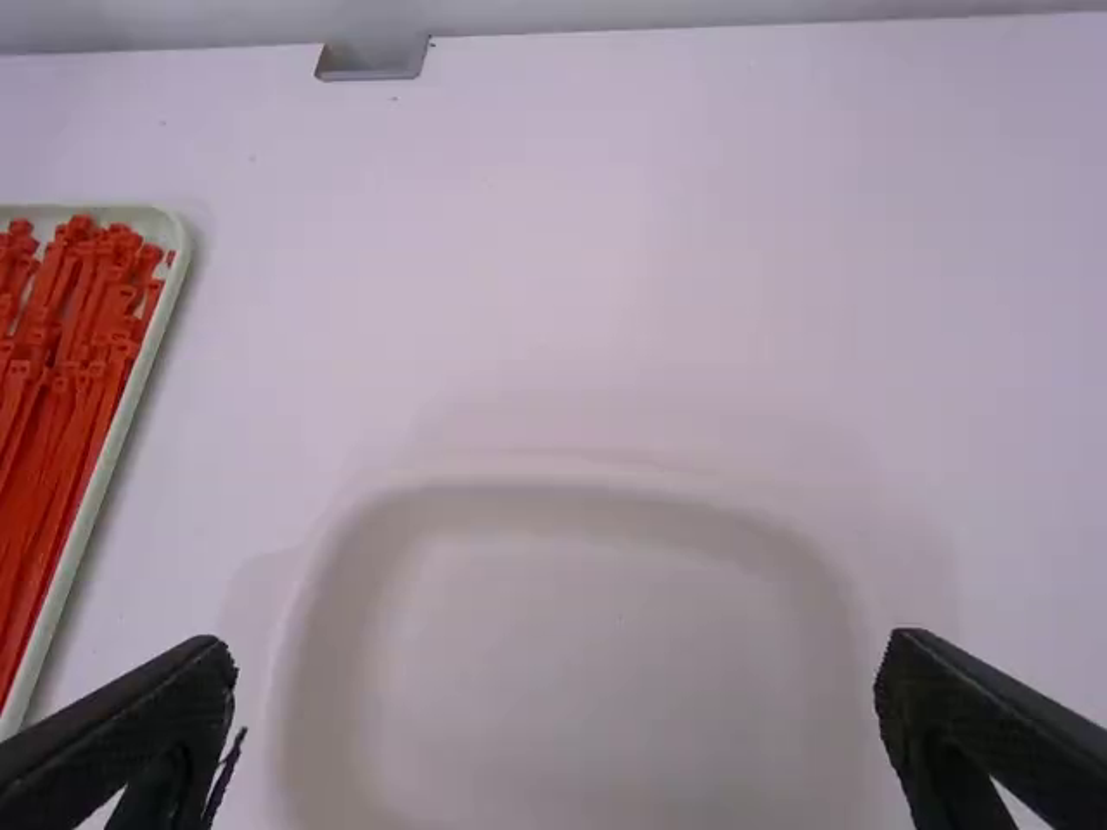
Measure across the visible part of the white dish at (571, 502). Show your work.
Real size ≈ 18.5 cm
Edge pixels: (279, 657), (858, 657)
Apparent size = 858 - 279 = 579 px
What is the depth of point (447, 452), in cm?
28.5
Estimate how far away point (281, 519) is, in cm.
28.4
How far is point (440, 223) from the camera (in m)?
0.33
